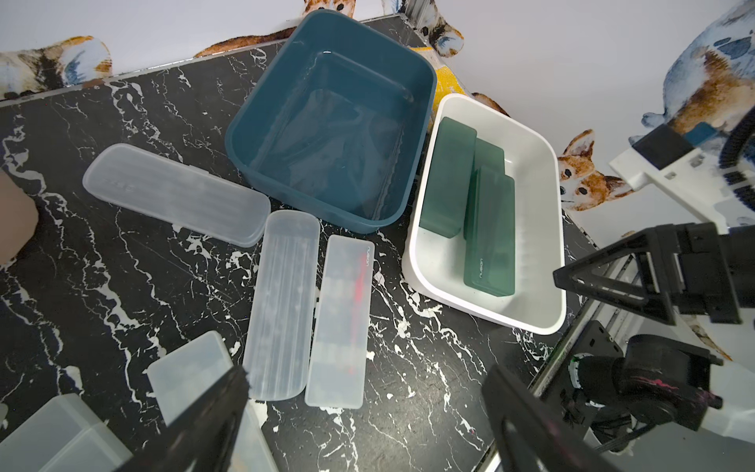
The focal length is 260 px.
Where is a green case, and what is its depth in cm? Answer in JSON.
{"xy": [446, 189], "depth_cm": 40.8}
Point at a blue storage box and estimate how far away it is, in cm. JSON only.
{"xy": [328, 126], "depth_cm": 45.7}
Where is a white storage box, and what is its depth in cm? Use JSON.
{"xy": [533, 310], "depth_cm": 40.3}
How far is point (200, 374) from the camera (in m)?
0.28
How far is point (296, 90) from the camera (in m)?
0.46
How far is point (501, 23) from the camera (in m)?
0.55
